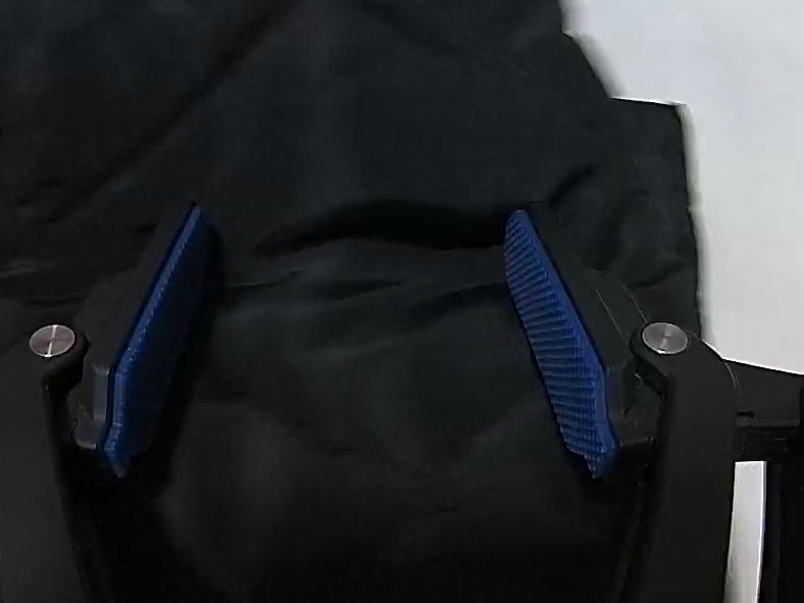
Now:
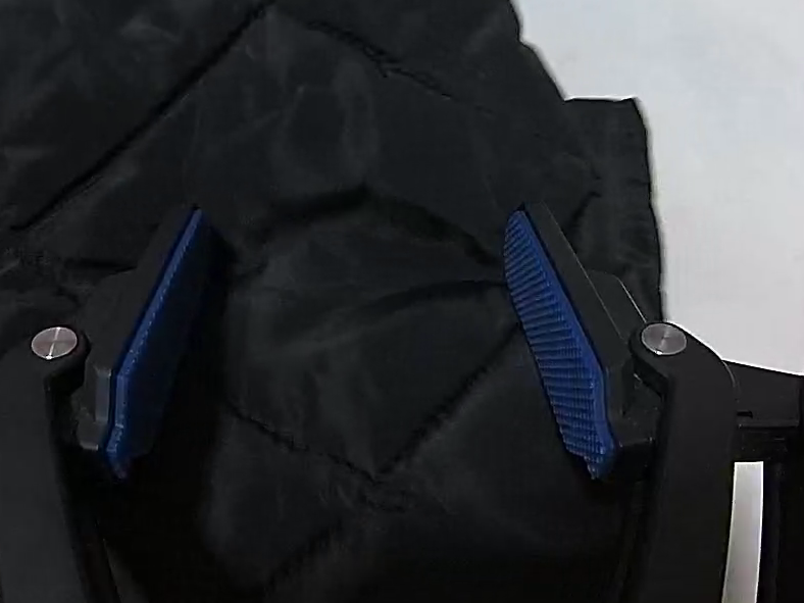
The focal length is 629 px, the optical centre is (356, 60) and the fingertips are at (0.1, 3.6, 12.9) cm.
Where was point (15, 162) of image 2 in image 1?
[27, 145]
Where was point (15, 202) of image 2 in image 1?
[25, 189]
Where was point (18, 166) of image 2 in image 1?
[30, 150]
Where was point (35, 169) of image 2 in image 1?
[48, 154]
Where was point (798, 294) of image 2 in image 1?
out of view
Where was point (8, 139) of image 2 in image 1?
[19, 118]
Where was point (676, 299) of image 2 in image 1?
[714, 307]
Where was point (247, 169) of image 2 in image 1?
[274, 159]
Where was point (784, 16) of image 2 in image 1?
out of view
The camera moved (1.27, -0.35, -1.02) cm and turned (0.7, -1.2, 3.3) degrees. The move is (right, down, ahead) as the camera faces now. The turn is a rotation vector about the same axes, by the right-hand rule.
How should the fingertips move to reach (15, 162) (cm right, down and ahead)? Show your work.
Same point in image 1: (27, 145)
Lens distortion: too large to triangulate
Depth by eye ≈ 13.9 cm
Right of the camera ≈ -8.5 cm
Down from the camera ≈ 2.5 cm
From the fingertips = (right, down, depth) - fingertips = (-8.5, 2.5, 13.9) - (0.1, 3.6, 12.9) = (-8.6, -1.1, 1.0) cm
If I closed now, would that point be between the fingertips? no
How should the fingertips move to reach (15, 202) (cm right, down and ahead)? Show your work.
Same point in image 1: (25, 189)
Lens distortion: too large to triangulate
Depth by eye ≈ 13.4 cm
Right of the camera ≈ -8.3 cm
Down from the camera ≈ 3.4 cm
From the fingertips = (right, down, depth) - fingertips = (-8.3, 3.4, 13.4) - (0.1, 3.6, 12.9) = (-8.4, -0.2, 0.5) cm
If I closed now, would that point be between the fingertips? no
